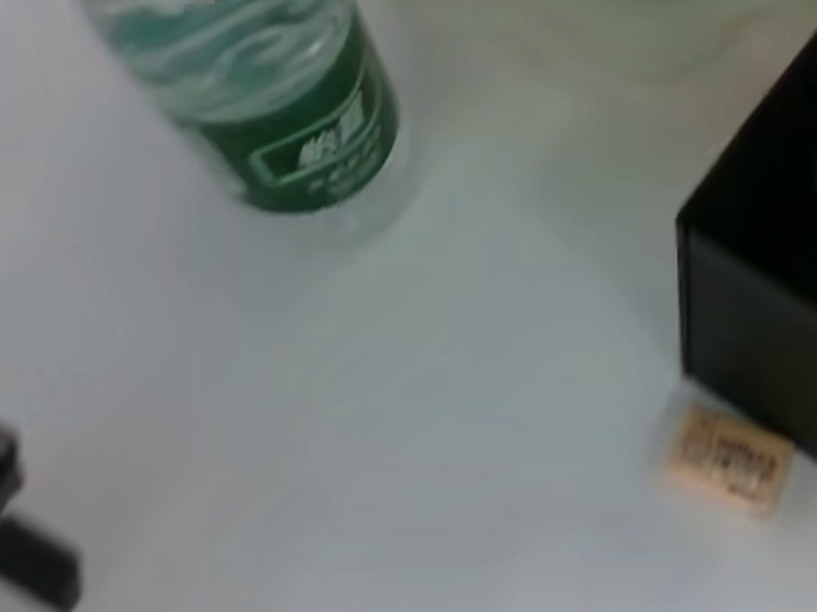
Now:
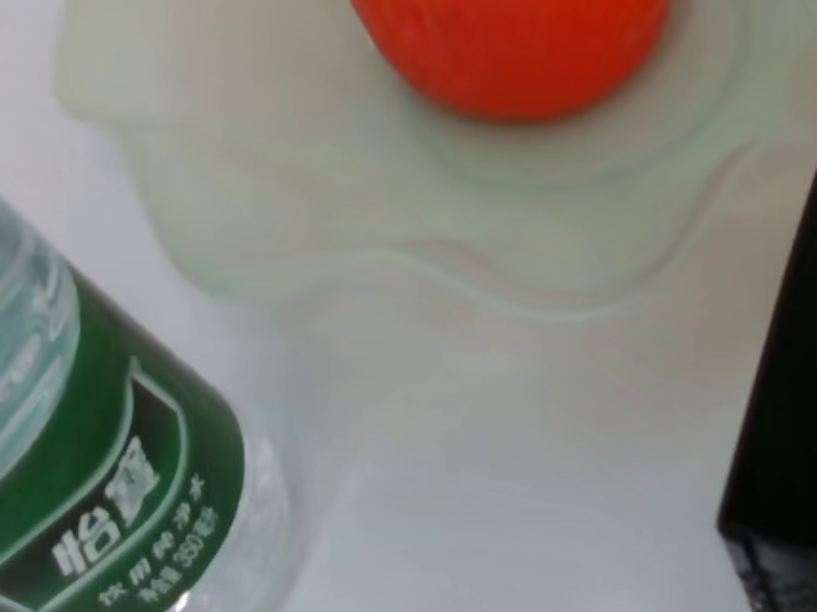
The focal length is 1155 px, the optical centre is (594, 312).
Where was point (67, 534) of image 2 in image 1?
[312, 140]
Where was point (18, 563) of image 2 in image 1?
[283, 148]
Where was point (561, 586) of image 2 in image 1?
[571, 256]
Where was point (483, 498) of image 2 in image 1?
[533, 191]
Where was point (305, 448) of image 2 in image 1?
[422, 128]
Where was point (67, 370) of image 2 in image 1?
[340, 47]
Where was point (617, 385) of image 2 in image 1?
[636, 143]
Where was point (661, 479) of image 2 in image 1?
[648, 209]
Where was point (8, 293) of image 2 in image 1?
out of view
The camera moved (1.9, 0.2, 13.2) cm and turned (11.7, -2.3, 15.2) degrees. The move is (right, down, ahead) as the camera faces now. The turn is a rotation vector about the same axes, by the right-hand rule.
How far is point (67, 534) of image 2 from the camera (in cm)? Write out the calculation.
In image 1: (312, 140)
Lens distortion: small
Corrected for the turn = (312, 140) rotated by (-11.7, 2.3, -15.2) degrees = (357, 448)
Shift in x = 357 - 67 = 290 px
Pixels from centre = 357 - 594 = -237 px
Depth = (focal length * move right - pixels from centre * move ahead) / shift = (1155 * 1.9 - (-237) * 13.2) / 290 = (2194.5 - (-3128.4)) / 290 = 5322.9 / 290 = 18.4 cm
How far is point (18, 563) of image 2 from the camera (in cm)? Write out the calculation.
In image 1: (283, 148)
Lens distortion: small
Corrected for the turn = (283, 148) rotated by (-11.7, 2.3, -15.2) degrees = (331, 463)
Shift in x = 331 - 18 = 313 px
Pixels from centre = 331 - 594 = -263 px
Depth = (focal length * move right - pixels from centre * move ahead) / shift = (1155 * 1.9 - (-263) * 13.2) / 313 = (2194.5 - (-3471.6)) / 313 = 5666.1 / 313 = 18.1 cm
